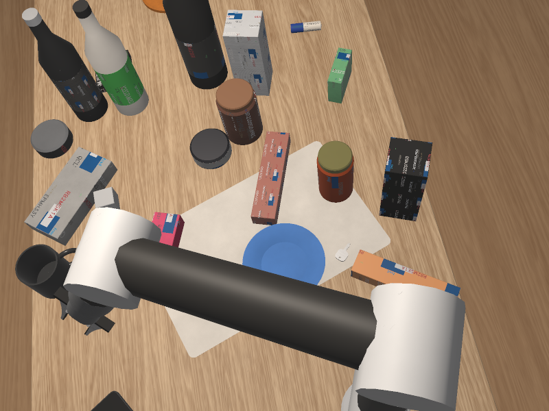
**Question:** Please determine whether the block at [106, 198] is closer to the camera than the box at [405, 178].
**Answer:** Nope

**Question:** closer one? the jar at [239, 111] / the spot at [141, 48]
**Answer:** jar at [239, 111]

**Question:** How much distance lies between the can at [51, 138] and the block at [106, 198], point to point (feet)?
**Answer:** 0.7

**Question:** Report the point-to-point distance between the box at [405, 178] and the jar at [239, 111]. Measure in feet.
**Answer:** 1.2

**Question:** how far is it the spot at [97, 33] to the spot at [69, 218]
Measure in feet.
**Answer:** 1.2

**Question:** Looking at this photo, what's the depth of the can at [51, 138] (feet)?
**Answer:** 4.3

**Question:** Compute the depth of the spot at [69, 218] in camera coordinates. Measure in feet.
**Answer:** 4.0

